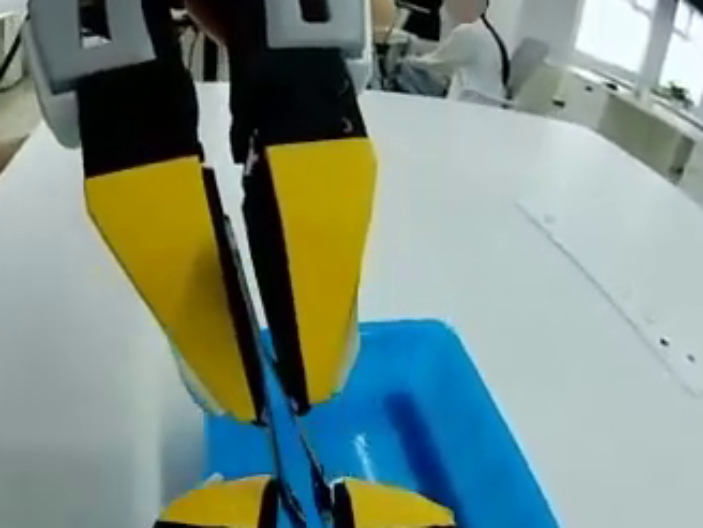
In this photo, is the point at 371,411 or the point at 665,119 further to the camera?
the point at 665,119

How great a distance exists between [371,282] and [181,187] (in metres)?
0.266

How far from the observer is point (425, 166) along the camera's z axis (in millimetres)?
549

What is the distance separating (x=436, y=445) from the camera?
21.6cm

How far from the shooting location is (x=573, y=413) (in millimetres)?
260

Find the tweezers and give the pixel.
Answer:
(318, 481)

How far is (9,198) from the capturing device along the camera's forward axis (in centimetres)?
34.1

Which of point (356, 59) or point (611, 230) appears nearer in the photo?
point (356, 59)

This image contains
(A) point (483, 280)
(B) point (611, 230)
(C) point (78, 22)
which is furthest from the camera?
(B) point (611, 230)

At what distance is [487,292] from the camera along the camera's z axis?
0.350 m

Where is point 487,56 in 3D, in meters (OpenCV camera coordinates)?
(0.679, -1.004, 1.982)

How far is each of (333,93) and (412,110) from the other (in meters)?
0.736

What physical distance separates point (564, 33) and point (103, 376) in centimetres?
478.2

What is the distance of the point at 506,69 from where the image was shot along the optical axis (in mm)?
2100

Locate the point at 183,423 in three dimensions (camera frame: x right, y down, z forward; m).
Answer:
(-0.084, 0.081, 0.207)

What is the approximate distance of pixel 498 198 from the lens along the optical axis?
51.2 centimetres

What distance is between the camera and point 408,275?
35.0 cm

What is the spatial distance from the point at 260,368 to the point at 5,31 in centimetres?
438.8
